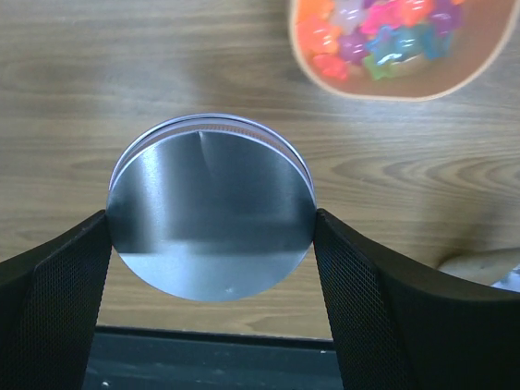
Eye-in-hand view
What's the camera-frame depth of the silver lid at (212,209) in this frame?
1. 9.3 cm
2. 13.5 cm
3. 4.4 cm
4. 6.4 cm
2. 13.5 cm
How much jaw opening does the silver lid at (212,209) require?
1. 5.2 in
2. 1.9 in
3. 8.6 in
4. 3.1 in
4. 3.1 in
